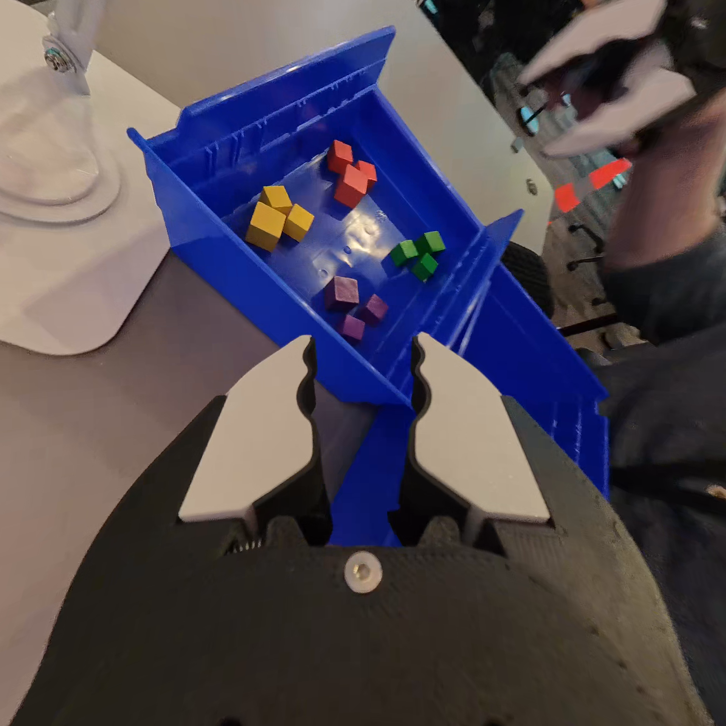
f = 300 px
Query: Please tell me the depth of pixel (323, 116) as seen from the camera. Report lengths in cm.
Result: 27.9 centimetres or so.
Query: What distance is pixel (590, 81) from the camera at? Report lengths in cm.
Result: Around 24.1 centimetres.
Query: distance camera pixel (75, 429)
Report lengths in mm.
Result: Somewhere near 188 millimetres.
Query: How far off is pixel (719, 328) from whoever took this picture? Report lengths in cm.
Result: Maybe 32.4 centimetres.
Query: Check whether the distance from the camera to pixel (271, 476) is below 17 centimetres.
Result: yes
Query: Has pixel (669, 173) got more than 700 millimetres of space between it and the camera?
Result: no
